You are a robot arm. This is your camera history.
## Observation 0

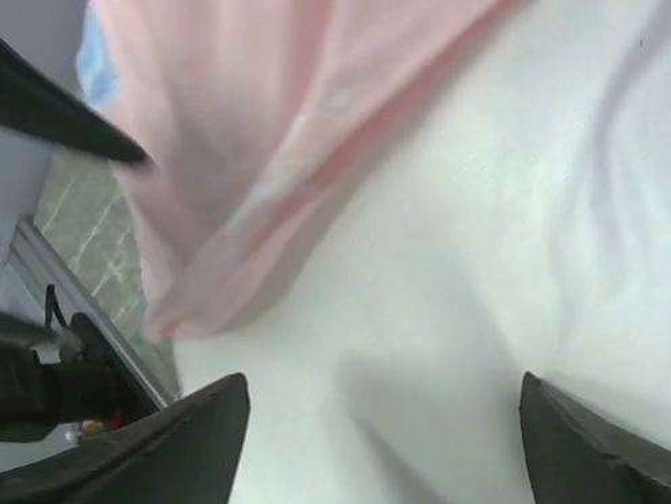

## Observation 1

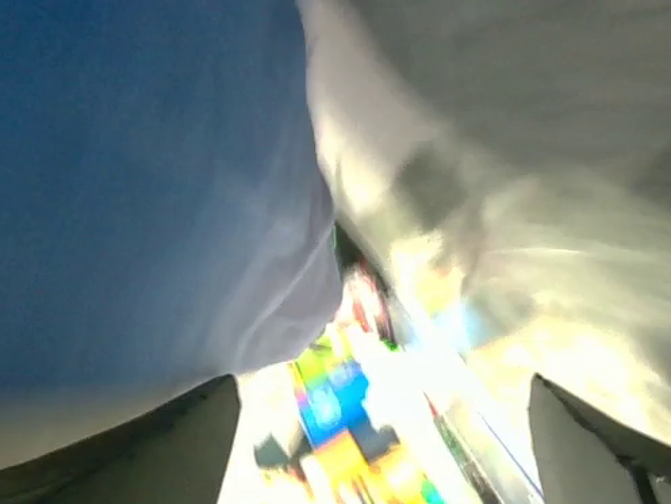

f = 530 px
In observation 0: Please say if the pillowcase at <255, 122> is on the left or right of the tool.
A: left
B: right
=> A: left
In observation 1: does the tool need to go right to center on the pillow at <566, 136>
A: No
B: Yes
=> B: Yes
